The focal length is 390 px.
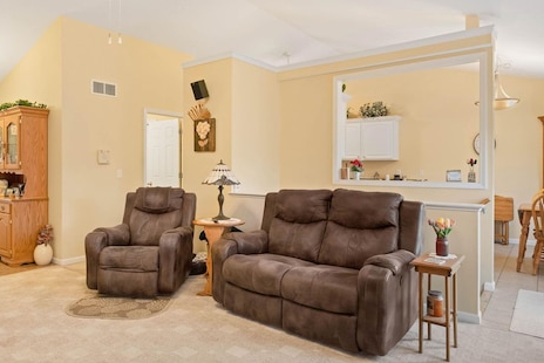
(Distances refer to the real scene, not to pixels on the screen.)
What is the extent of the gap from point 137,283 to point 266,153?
102 inches

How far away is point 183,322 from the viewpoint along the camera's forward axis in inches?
121

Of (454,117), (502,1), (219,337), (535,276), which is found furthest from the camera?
(454,117)

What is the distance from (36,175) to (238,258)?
3238 millimetres

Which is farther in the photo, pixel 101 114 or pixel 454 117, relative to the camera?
pixel 454 117

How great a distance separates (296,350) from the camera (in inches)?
106

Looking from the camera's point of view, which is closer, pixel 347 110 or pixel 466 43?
pixel 466 43

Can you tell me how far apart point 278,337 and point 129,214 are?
2279mm

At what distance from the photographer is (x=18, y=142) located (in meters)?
4.69

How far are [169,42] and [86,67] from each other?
1387mm

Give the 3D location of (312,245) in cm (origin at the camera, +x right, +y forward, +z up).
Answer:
(34, 344, -55)

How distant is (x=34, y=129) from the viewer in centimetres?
477

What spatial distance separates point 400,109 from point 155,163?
4.48 m

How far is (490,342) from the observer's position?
9.68 ft

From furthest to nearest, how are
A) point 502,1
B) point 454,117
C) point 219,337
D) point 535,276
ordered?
point 454,117
point 535,276
point 502,1
point 219,337

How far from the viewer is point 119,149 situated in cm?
539

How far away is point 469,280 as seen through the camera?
3.32m

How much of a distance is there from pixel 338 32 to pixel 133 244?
153 inches

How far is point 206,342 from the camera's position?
108 inches

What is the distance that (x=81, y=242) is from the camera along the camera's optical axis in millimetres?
5011

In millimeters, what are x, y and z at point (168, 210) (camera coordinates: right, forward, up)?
(-1132, 4203, -311)

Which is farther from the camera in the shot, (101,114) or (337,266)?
(101,114)

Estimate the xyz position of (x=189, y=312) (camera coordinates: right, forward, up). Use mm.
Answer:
(-703, 3295, -1102)
